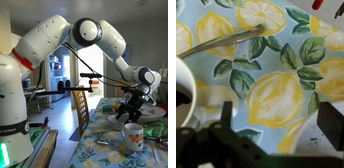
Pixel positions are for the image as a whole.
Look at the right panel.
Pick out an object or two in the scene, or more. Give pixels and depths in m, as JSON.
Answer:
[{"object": "metal spoon", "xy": [229, 41], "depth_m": 0.279}]

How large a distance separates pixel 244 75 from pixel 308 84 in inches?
3.53

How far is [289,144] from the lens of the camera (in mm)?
239

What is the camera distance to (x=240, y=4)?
0.318m

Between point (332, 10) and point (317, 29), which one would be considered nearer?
point (317, 29)

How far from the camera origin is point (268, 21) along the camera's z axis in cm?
31.3

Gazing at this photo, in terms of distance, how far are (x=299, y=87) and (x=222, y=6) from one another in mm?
173

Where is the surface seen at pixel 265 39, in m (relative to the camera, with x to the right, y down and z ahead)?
(0.007, -0.067, 0.298)

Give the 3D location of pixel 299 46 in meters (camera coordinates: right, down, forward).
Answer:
(0.058, -0.057, 0.303)

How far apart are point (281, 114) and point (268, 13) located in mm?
166

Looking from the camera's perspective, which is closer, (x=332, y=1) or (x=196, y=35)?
(x=196, y=35)

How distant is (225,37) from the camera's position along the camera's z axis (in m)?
0.280

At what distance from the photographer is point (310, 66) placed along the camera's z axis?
291 mm

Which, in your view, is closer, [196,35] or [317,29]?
[196,35]

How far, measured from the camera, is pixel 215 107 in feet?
0.748

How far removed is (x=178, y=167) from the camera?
0.276 feet

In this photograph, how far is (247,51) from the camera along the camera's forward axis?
28.4cm

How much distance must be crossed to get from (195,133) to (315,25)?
277 mm
